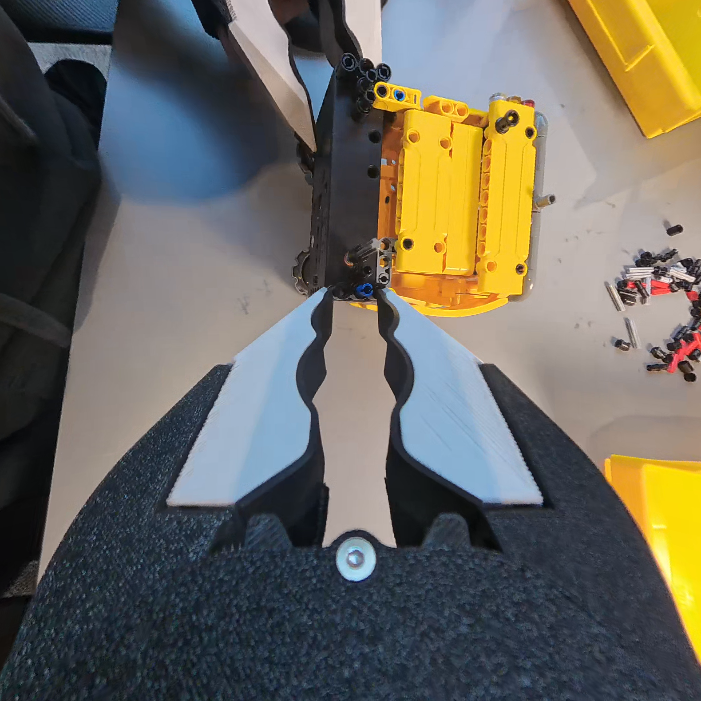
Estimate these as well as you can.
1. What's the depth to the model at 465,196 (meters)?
approximately 0.165m
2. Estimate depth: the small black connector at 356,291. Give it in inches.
approximately 6.1in
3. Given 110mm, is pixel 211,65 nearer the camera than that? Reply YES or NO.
NO
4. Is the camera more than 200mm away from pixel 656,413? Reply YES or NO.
YES
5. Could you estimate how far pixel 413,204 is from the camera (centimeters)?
approximately 16.0cm
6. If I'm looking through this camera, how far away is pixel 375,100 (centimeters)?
approximately 15.2cm
